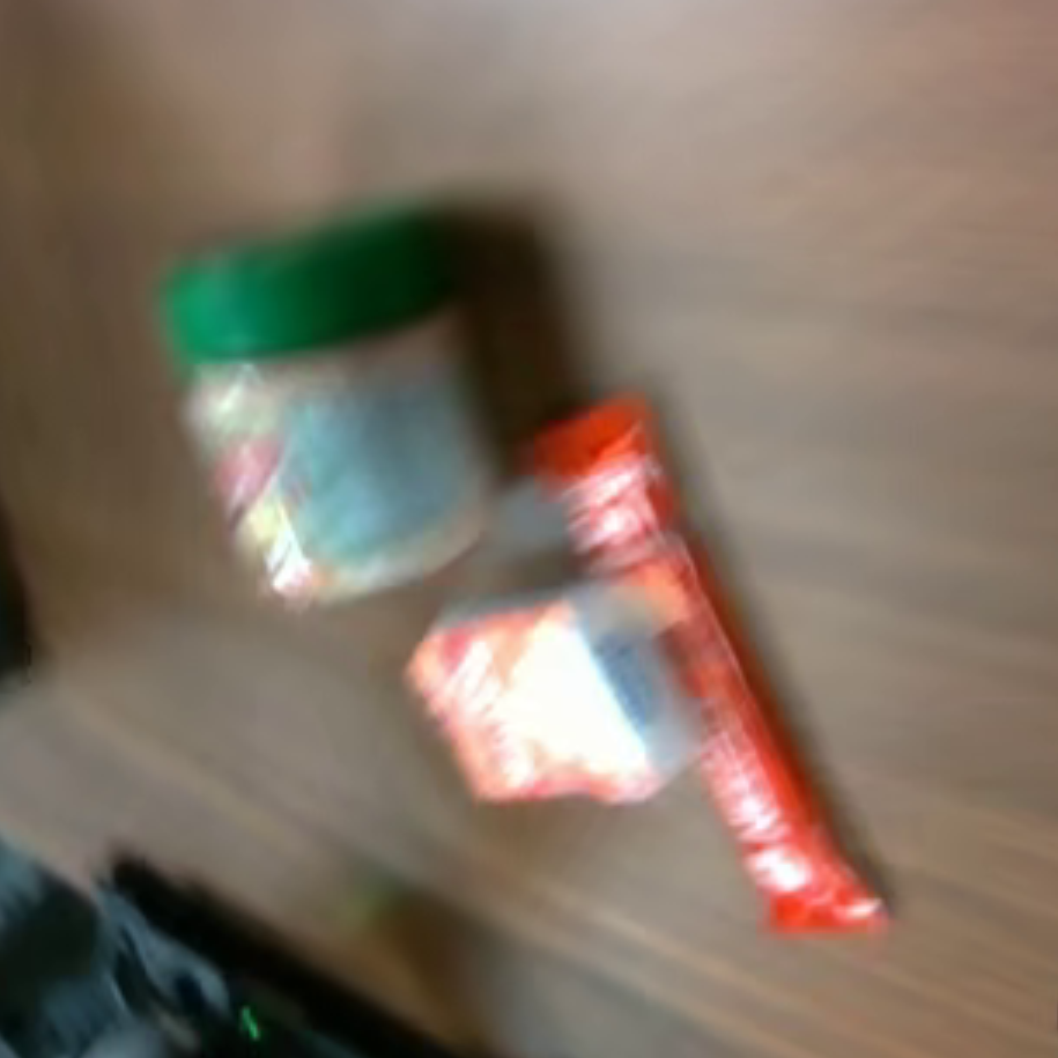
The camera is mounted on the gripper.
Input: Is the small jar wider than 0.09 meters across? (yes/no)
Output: no
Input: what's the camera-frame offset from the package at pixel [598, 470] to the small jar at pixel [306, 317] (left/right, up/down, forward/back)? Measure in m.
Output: left 0.065 meters / up 0.031 meters / back 0.032 meters
